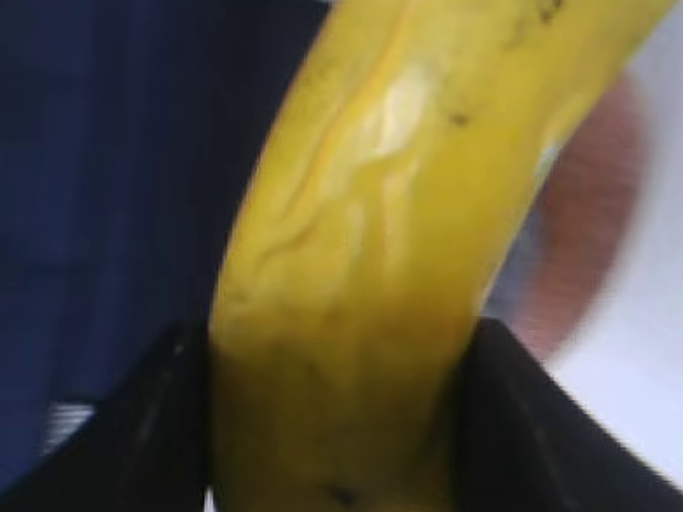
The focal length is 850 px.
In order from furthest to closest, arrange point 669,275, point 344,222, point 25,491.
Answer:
point 669,275 > point 344,222 > point 25,491

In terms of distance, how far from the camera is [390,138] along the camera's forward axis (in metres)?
0.101

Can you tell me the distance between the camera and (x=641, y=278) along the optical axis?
30.2 centimetres

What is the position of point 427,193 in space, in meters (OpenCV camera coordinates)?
(0.010, -0.008, 0.103)

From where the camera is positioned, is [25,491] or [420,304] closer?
[25,491]

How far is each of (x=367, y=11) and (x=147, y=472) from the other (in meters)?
0.057

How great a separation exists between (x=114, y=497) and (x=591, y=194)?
21.9 centimetres

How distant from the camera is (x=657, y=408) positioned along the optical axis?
0.302m

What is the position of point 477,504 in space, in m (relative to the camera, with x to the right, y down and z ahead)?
(0.017, 0.030, 0.107)

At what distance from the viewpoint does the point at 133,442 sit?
0.087m

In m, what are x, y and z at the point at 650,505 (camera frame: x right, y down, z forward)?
(0.027, 0.022, 0.076)

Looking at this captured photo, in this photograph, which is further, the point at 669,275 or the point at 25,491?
the point at 669,275

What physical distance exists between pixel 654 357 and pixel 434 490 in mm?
203

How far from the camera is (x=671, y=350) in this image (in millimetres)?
299

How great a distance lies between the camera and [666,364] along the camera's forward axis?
300 mm

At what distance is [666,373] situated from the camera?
0.300 m

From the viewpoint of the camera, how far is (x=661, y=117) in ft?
0.970

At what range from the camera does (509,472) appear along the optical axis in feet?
0.305

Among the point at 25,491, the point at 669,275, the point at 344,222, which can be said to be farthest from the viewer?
the point at 669,275

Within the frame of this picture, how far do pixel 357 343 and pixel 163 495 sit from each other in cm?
3.1

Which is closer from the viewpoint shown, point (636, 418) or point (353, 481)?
point (353, 481)

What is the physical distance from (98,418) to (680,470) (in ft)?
0.845
